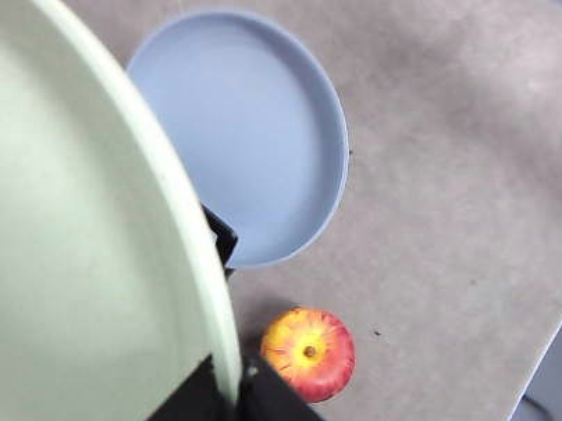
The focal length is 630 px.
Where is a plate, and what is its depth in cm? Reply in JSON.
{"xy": [245, 104], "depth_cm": 48.0}
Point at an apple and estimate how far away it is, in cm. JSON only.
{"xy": [308, 342], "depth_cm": 47.2}
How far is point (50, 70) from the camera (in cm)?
13.4
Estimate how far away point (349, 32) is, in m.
0.70
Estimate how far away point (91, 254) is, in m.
0.15
